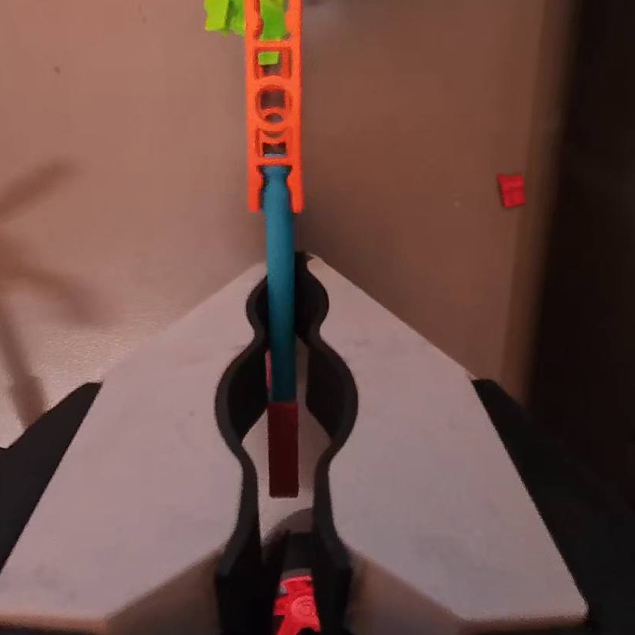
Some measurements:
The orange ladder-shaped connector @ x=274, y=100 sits 0.12 m from the camera.
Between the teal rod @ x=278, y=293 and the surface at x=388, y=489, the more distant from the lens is the teal rod @ x=278, y=293.
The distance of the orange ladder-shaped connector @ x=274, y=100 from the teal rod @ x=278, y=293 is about 0.04 m.
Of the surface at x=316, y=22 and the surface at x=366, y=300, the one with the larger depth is the surface at x=316, y=22.
